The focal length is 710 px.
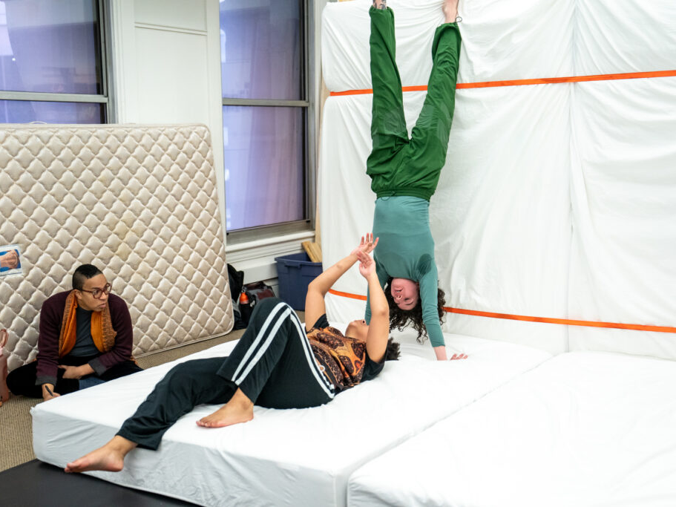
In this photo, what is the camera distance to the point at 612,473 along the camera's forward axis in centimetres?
186

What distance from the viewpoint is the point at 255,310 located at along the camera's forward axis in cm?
226

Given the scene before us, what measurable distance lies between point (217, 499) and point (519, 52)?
85.8 inches

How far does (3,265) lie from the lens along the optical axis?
3271 millimetres

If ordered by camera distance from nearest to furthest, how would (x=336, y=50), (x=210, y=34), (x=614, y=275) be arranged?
(x=614, y=275) < (x=336, y=50) < (x=210, y=34)

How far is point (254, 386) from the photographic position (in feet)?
7.30

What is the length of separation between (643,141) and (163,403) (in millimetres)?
2095

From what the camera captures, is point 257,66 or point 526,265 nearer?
point 526,265

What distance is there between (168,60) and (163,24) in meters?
0.21

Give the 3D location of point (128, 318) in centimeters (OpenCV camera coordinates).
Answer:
(-97, 30, 327)

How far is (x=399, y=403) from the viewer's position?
2.36m

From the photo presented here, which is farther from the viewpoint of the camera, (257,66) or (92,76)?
(257,66)

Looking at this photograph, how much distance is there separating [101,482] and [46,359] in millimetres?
961

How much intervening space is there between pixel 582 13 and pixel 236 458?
87.8 inches

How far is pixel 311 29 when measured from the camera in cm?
542

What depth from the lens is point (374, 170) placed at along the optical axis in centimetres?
331

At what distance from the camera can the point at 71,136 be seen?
3.57 meters

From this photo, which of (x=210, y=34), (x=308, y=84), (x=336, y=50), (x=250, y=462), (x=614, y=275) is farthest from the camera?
(x=308, y=84)

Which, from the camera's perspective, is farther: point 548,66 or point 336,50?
point 336,50

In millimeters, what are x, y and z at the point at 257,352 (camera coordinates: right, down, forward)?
(-252, 310, 2207)

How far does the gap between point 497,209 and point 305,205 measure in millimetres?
2710

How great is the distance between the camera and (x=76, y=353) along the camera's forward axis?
320 centimetres

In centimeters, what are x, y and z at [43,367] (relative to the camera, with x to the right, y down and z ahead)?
(-128, 50, 308)
